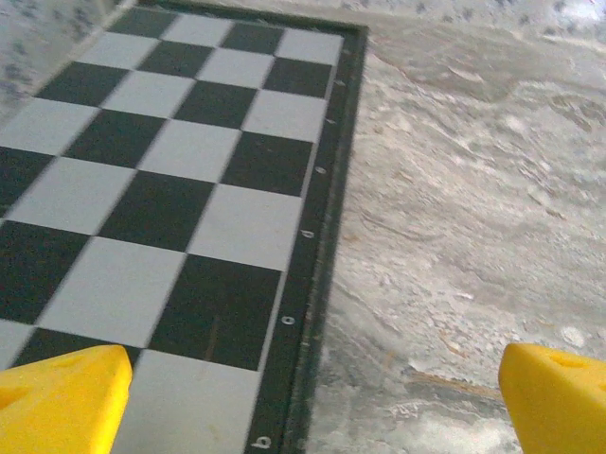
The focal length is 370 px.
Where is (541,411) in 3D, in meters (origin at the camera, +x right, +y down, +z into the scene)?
(0.050, 0.039, 0.078)

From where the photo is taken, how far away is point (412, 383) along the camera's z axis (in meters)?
0.165

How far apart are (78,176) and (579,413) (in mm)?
197

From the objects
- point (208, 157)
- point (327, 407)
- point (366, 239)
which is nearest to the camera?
point (327, 407)

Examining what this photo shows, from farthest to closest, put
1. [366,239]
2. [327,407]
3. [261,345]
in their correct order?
[366,239] > [327,407] > [261,345]

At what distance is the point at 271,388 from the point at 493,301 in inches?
5.15

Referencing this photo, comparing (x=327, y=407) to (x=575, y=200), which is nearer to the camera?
(x=327, y=407)

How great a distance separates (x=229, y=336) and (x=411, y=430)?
3.44 inches

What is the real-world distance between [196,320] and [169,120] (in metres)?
0.118

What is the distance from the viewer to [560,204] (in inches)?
9.32

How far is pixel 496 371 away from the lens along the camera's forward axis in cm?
17.0

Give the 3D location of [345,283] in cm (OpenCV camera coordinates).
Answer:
(1.9, 2.9, 19.3)

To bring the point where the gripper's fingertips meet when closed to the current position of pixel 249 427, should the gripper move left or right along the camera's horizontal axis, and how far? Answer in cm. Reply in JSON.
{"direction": "left", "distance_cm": 1.9}

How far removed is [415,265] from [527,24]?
0.369 m

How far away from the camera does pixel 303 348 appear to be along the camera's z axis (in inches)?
5.11

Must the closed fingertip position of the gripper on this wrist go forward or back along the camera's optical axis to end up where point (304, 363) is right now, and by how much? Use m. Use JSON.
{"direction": "forward", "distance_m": 0.034}

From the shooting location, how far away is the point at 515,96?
1.017 ft

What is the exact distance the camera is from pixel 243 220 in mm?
162

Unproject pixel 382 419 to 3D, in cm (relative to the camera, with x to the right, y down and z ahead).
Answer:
(3.1, 8.1, 15.5)

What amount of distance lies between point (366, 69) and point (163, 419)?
0.990 ft

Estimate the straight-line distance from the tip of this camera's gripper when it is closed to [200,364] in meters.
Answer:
0.050

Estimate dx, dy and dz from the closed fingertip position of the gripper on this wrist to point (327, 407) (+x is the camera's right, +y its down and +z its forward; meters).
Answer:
(0.007, 0.041, 0.064)

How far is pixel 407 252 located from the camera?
0.207m

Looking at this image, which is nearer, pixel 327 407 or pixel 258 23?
pixel 327 407

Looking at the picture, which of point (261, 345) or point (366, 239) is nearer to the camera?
point (261, 345)

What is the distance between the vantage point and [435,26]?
0.380 metres

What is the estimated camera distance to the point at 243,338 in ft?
0.429
